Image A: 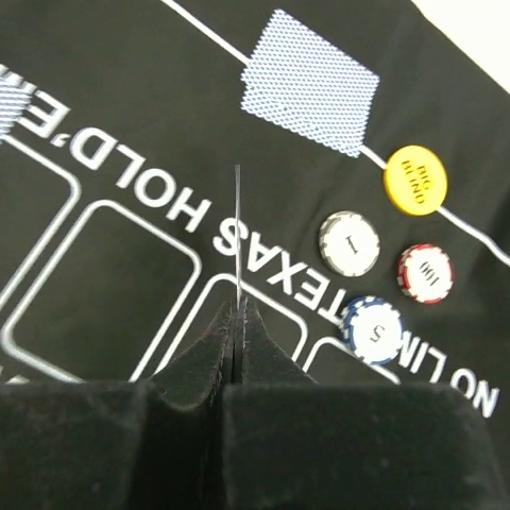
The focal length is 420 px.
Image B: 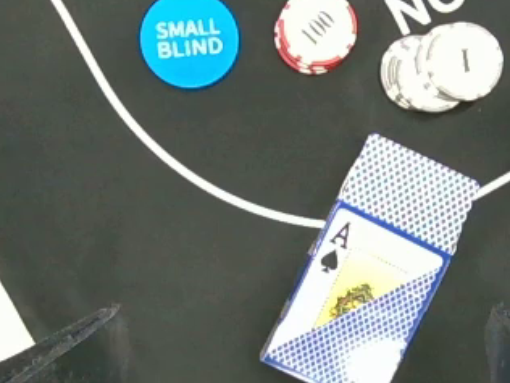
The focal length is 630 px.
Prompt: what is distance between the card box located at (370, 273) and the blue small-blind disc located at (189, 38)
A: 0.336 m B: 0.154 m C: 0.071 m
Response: B

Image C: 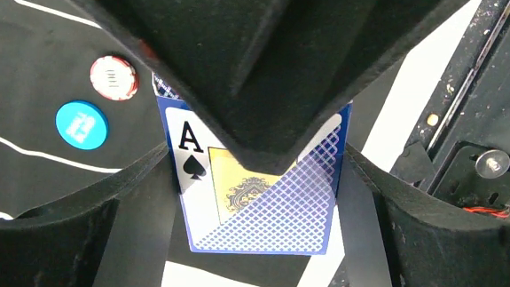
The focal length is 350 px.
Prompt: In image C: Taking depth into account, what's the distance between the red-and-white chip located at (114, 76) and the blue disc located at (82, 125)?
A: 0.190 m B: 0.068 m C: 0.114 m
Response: B

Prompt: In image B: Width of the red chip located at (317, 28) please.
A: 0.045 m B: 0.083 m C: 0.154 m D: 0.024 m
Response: A

